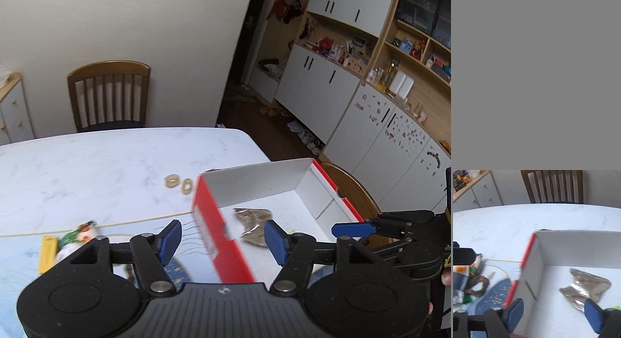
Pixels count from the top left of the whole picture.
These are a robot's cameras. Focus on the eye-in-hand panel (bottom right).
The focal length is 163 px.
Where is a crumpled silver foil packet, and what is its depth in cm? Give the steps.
Position in the image: (584, 287)
Edges: (574, 307), (592, 274)
Span in pixels = √((592 - 574)² + (307 - 274)²) = 38 px
Physical span ≈ 7.9 cm
Distance = focal length · physical span / span in pixels = 163 · 7.9 / 38 = 33.9 cm
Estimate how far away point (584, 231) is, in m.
0.316
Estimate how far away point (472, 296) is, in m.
0.390
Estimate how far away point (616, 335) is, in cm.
6.6
